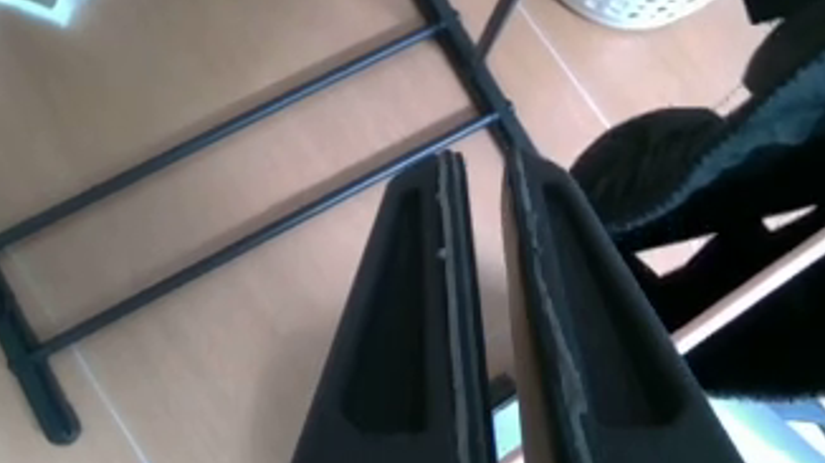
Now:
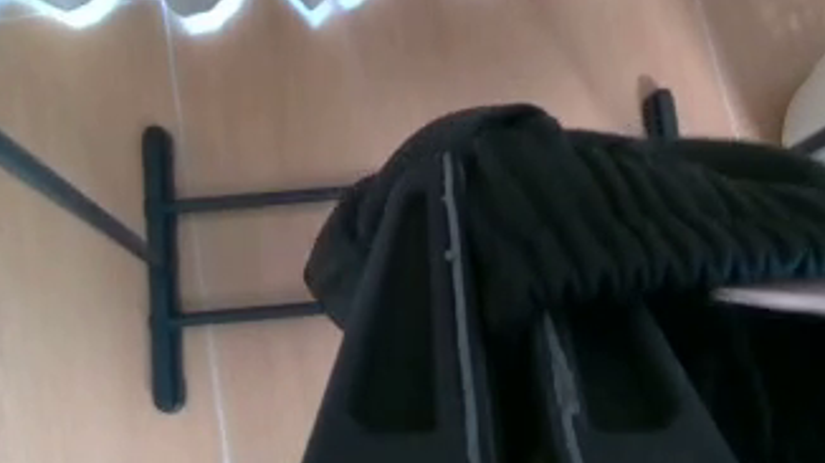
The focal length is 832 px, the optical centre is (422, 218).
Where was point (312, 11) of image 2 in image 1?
[53, 10]
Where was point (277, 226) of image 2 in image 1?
[102, 224]
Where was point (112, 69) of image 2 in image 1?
out of view
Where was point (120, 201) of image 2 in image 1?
out of view
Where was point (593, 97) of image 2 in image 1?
out of view
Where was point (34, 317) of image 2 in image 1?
out of view
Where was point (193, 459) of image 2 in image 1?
out of view
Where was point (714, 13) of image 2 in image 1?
out of view
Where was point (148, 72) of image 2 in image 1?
out of view
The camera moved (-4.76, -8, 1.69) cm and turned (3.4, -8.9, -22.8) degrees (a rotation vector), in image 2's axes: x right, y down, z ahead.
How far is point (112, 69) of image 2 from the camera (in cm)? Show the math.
In image 1: out of view, so can't triangulate
Depth ≈ 135.1 cm
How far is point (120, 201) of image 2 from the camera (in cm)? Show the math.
In image 1: out of view, so can't triangulate
Depth ≈ 129.0 cm
